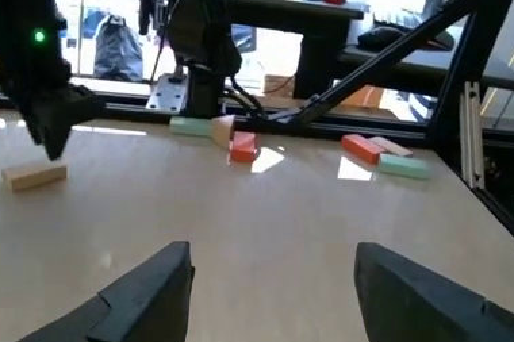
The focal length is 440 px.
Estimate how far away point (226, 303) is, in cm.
35.3
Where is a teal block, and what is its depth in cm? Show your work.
Location: (399, 165)
Edges: (379, 162), (427, 170)
Size in the image = sqrt((427 - 379)**2 + (170 - 162)**2) = 49 px
Actual size ~ 6.4 cm
Depth = focal length * actual size / size in the image = 440 * 6.4 / 49 = 57.5 cm
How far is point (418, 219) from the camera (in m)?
0.491
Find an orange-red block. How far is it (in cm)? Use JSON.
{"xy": [357, 145], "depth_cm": 61.0}
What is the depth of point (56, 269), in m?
0.368
